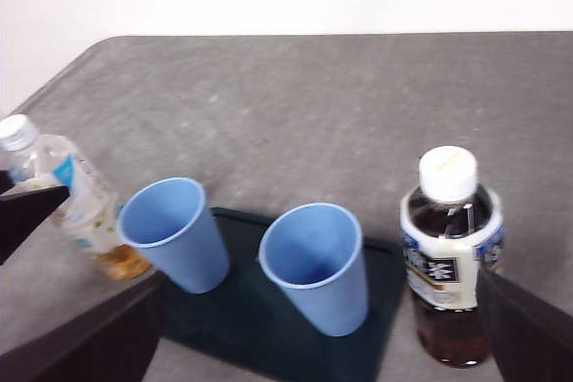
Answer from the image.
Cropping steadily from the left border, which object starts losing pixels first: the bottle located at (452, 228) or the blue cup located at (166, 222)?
The blue cup.

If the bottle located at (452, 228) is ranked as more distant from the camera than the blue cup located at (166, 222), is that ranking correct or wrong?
Wrong.

